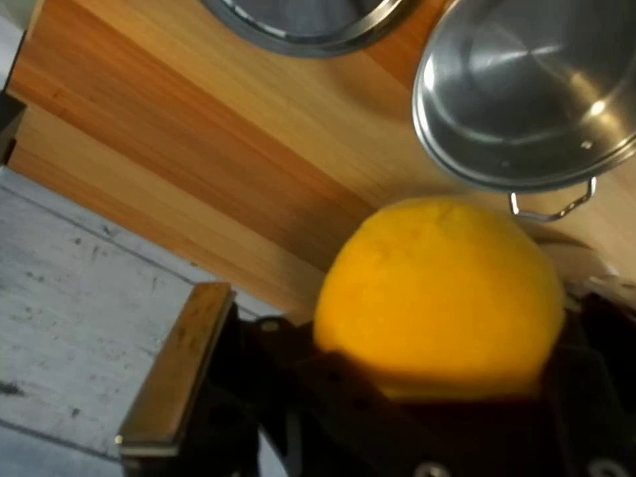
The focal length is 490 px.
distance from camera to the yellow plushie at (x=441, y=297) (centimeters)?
It's roughly 10.3 cm from the lens.

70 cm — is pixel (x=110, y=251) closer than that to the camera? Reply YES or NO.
YES

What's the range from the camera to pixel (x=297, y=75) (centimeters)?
About 20.7 cm from the camera.

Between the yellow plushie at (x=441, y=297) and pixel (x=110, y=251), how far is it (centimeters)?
Around 22.0 cm.

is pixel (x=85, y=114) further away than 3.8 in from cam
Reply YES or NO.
YES

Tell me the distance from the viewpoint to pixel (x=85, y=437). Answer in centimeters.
22.0 cm, roughly.

